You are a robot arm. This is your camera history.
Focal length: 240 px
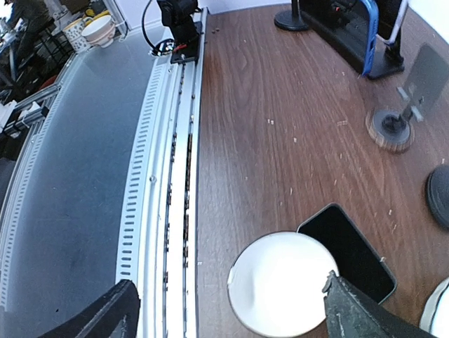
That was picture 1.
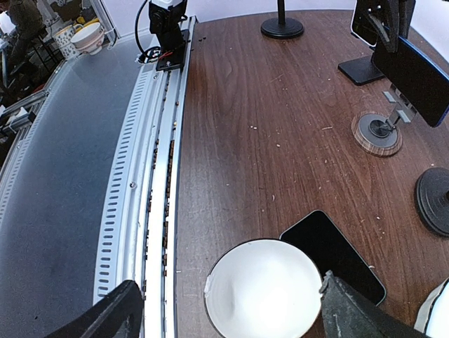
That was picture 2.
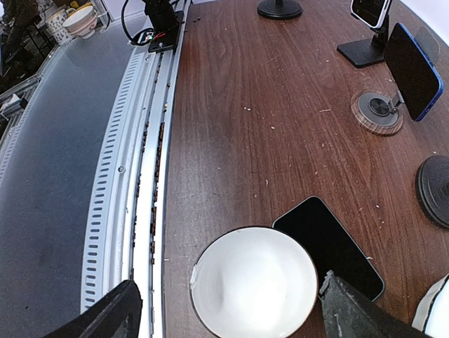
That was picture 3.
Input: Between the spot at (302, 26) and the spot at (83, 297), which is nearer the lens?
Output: The spot at (83, 297).
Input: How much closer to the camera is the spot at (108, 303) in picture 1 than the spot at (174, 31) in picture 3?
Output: 43.0 centimeters.
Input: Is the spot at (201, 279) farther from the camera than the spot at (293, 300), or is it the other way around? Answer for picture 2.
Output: The spot at (201, 279).
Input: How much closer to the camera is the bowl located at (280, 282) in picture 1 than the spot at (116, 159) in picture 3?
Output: 13.8 centimeters.
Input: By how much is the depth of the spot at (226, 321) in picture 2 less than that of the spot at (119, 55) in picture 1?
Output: 42.0 centimeters.
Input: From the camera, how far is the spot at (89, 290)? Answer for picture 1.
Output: 30.1 centimeters.
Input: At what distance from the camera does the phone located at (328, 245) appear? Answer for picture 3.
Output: 24.4 centimeters.
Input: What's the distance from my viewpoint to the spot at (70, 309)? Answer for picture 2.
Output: 26.2 centimeters.
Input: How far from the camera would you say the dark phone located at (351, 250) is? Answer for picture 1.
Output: 26.1 centimeters.
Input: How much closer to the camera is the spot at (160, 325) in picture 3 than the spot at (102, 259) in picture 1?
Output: 9.1 centimeters.
